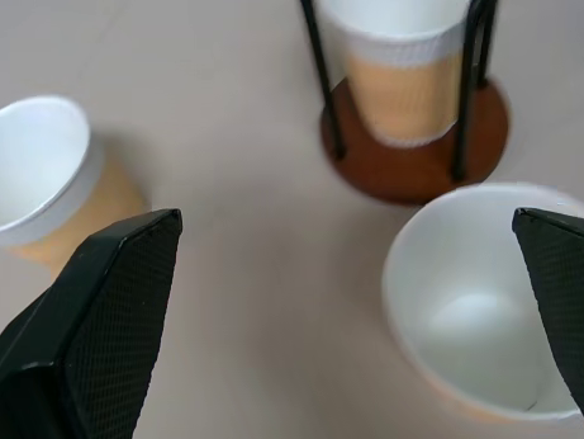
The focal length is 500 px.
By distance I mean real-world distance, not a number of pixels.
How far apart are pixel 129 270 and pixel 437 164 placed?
0.709 ft

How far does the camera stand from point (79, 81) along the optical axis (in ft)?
1.198

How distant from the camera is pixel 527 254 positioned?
10.1 cm

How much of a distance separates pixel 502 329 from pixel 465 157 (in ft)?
0.266

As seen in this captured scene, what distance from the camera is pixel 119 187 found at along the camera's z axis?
246 mm

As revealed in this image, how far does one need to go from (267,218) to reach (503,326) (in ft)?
0.425

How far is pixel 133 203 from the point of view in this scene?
0.265 m

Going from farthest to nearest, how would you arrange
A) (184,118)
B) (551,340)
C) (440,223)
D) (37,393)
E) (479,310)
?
1. (184,118)
2. (479,310)
3. (440,223)
4. (551,340)
5. (37,393)

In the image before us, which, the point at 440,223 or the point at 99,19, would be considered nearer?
the point at 440,223

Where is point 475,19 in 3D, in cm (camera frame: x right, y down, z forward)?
(6.7, -7.3, 17.7)

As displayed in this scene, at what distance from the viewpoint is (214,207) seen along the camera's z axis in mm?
289

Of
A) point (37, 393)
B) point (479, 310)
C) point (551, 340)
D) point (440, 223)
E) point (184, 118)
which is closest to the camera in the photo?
point (37, 393)

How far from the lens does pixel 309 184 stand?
0.283 meters

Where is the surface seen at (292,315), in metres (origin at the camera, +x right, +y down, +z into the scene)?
(0.000, 0.046, 0.247)

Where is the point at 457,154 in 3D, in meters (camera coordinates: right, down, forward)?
(0.080, -0.032, 0.238)

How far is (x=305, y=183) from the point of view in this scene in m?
0.284

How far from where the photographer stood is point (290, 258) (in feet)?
0.863

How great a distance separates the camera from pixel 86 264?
7.3 cm

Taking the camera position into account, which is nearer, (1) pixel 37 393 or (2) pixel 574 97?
(1) pixel 37 393

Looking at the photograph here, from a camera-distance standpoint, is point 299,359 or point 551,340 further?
point 299,359

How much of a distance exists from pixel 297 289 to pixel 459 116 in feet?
0.373

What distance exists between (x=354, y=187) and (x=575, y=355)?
0.196 metres
